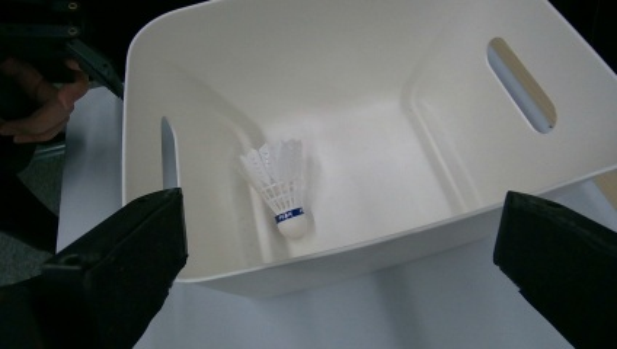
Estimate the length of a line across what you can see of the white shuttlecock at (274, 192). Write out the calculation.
True size ~ 6.9 cm
Endpoints: (273, 143), (275, 224)
Size in pixels = sqrt((275 - 273)**2 + (224 - 143)**2) = 81 px
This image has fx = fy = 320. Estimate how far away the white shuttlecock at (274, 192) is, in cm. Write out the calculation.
Depth = focal length * true size / size in pixels = 320 * 6.9 / 81 = 27.3 cm
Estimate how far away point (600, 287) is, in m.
0.06
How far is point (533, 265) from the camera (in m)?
0.08
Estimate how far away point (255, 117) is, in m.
0.32
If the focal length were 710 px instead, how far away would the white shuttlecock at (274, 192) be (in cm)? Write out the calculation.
Depth = focal length * true size / size in pixels = 710 * 6.9 / 81 = 60.5 cm
